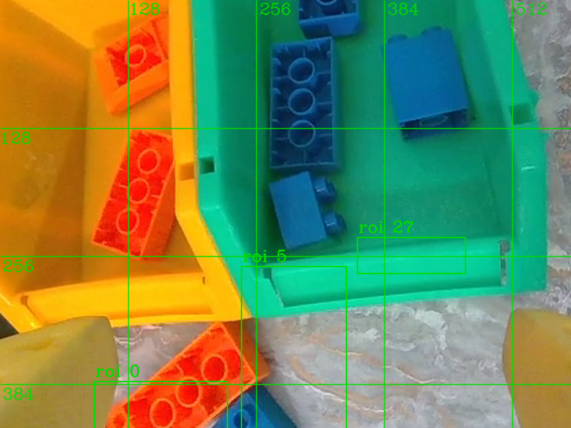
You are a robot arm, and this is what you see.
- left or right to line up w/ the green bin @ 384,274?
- Right.
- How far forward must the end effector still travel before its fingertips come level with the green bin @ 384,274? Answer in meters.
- ~0.096m.
